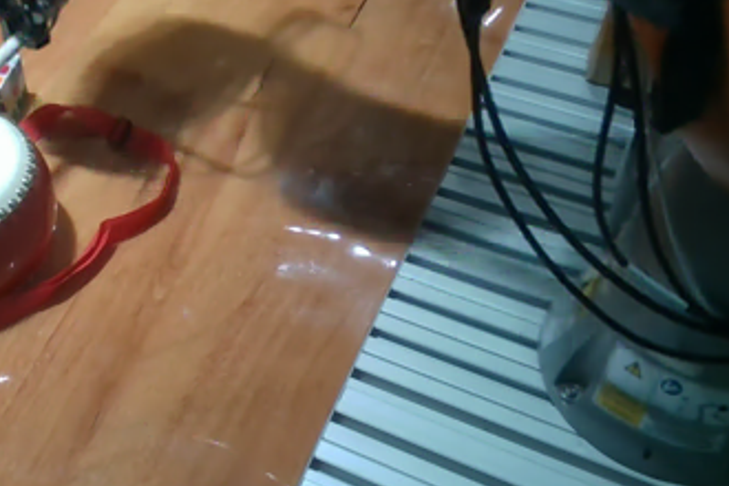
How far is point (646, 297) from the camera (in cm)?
69.1
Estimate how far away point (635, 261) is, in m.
0.696
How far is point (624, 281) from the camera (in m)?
0.708
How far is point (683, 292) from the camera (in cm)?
66.9
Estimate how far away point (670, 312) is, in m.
0.679
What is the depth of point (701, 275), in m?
0.663
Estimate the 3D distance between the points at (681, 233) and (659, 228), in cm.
1.5
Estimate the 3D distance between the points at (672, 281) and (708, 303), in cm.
2.5
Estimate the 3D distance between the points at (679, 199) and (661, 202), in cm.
1.2
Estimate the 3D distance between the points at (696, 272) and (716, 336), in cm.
4.5
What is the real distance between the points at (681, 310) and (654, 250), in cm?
4.3
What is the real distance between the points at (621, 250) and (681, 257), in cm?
4.6
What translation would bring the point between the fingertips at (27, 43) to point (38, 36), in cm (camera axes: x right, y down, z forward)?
1.5, -0.3, -2.2
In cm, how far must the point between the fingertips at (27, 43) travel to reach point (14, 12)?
3.0
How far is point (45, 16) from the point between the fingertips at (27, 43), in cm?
3.9
